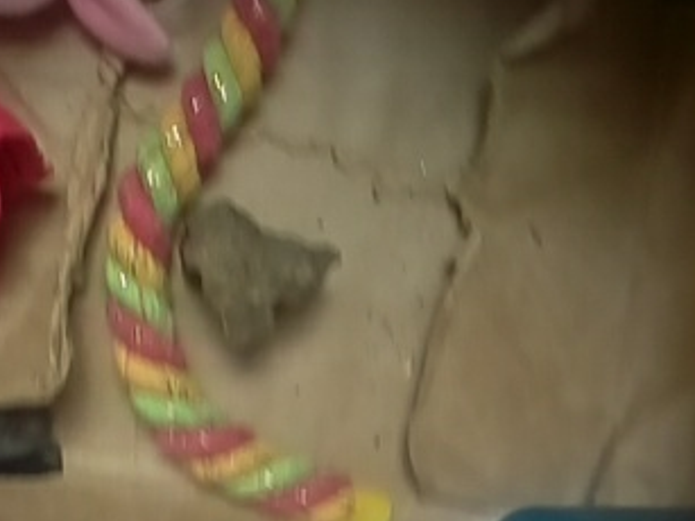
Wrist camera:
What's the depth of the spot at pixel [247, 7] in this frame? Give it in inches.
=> About 8.4 in
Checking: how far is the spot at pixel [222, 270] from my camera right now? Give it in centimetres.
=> About 19.6 cm
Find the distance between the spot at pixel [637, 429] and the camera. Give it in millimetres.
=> About 246 mm
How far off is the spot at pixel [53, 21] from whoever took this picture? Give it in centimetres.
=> About 21.1 cm
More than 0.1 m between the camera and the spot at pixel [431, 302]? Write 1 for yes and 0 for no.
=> 1
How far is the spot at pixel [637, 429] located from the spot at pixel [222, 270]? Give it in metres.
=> About 0.139 m
